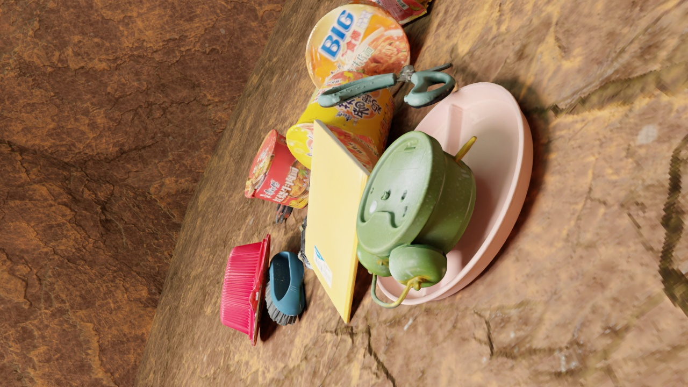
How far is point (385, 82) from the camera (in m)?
0.561
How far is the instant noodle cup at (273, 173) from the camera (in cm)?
93.8
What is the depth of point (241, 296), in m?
0.821
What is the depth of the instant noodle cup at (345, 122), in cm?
68.4
